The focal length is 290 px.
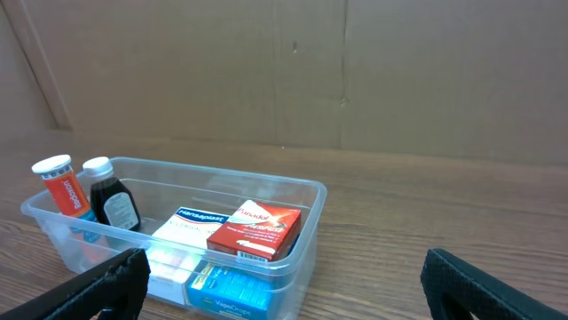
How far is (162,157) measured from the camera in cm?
65.5

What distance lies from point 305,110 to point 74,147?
62.3 cm

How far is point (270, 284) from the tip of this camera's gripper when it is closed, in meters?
0.159

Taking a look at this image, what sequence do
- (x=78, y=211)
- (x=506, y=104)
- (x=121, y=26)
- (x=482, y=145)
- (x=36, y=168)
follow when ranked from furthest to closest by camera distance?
(x=121, y=26), (x=482, y=145), (x=506, y=104), (x=78, y=211), (x=36, y=168)

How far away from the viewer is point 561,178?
0.472 meters

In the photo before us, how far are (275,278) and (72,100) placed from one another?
0.915 m

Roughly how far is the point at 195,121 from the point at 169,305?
51.2 cm

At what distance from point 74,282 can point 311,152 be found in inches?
22.86

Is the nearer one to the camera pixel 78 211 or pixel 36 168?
pixel 36 168

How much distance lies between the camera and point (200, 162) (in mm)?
622

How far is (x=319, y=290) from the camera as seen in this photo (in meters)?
0.307

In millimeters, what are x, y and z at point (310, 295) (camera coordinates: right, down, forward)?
(30, 144, 302)

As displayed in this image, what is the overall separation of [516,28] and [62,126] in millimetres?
1173

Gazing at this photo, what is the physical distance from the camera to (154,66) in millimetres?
706

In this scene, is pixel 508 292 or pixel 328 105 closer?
pixel 508 292

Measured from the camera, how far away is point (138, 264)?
0.296 feet

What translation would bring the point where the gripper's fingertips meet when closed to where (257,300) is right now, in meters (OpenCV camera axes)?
(-0.021, 0.091, 0.159)

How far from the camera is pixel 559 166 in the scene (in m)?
0.509

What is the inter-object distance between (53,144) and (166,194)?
2.018ft

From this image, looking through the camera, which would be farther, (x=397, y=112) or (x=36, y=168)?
(x=397, y=112)

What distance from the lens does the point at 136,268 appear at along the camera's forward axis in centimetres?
8.9

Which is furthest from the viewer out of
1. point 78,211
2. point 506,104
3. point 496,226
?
point 506,104

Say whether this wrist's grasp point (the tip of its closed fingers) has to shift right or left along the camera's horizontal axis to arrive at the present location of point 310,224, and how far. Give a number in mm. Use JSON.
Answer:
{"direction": "right", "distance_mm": 25}

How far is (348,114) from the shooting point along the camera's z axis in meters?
0.610

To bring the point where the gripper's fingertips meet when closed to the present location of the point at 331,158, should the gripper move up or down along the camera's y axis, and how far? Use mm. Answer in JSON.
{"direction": "up", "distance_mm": 35}

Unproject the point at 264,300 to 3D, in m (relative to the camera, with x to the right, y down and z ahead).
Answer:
(-0.015, 0.125, 0.254)

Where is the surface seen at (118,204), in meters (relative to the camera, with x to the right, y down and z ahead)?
(-0.216, 0.061, 0.378)
